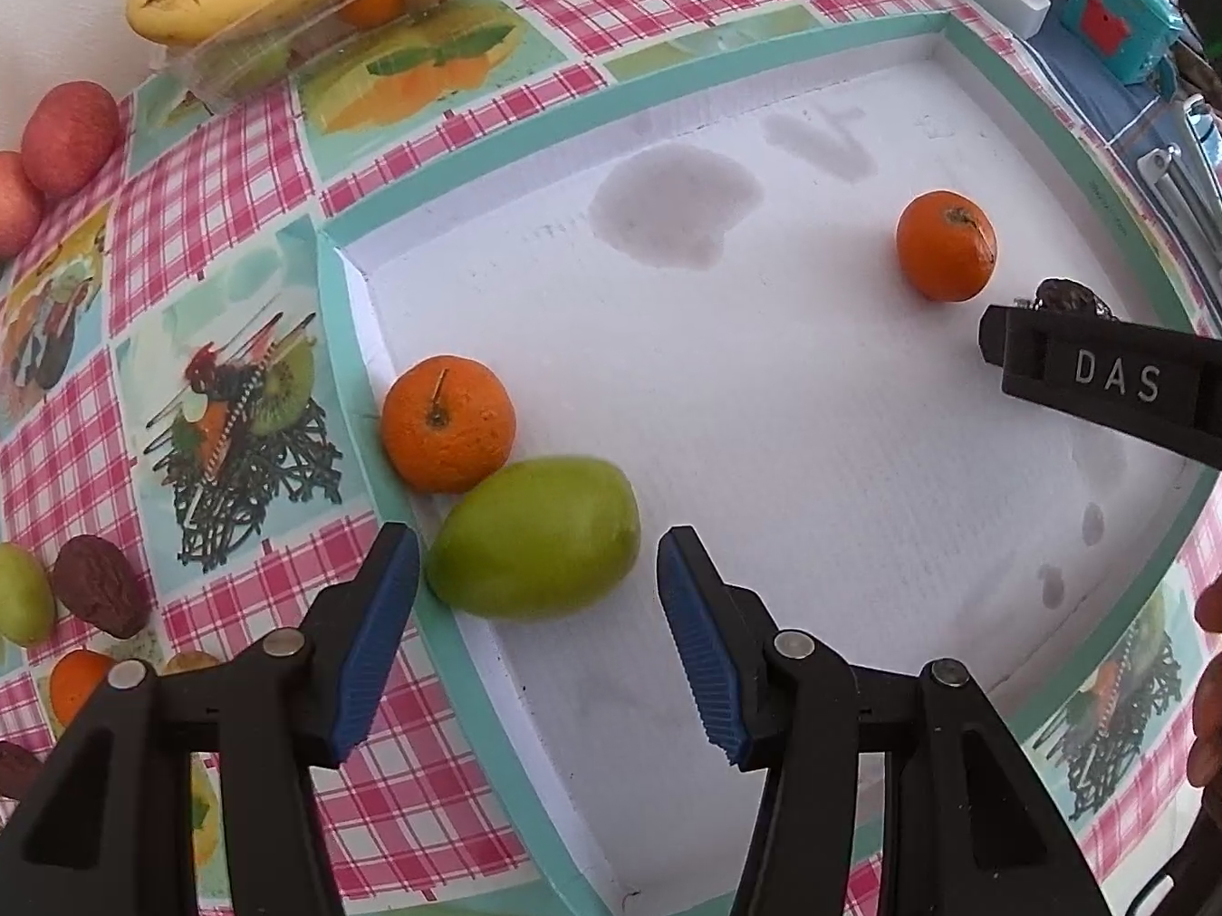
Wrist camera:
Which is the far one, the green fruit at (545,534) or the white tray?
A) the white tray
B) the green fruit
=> A
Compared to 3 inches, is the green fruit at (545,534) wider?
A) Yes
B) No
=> B
